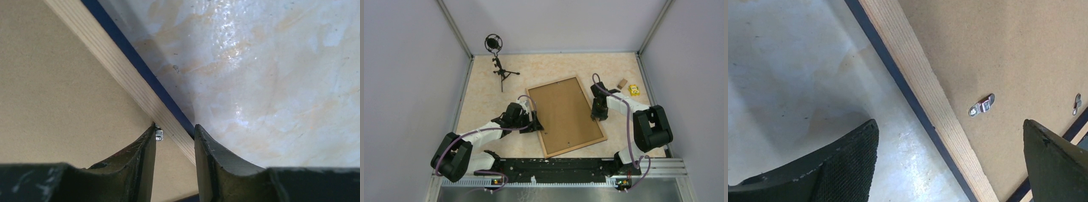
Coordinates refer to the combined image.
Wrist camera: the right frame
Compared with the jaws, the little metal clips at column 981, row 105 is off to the right.
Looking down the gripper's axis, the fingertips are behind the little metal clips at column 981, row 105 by 0.04 metres.
